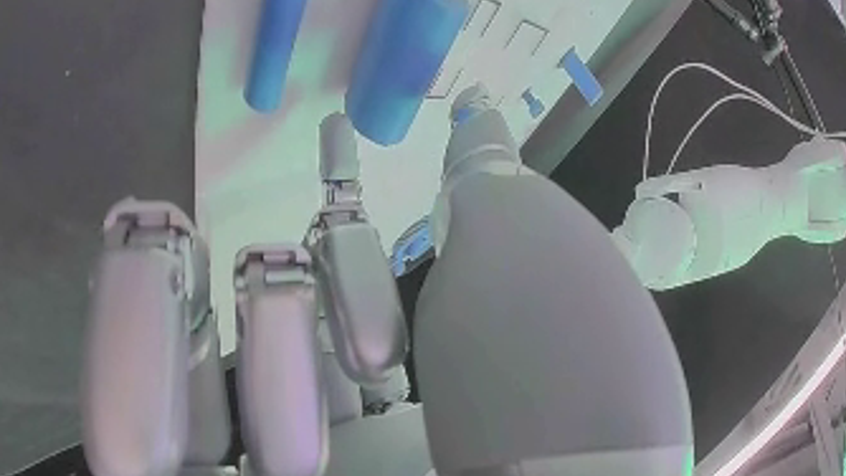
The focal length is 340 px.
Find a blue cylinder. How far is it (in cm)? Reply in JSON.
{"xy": [421, 13], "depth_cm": 11.0}
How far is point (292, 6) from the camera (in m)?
0.091
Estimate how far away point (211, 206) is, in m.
0.152
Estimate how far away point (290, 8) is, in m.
0.092
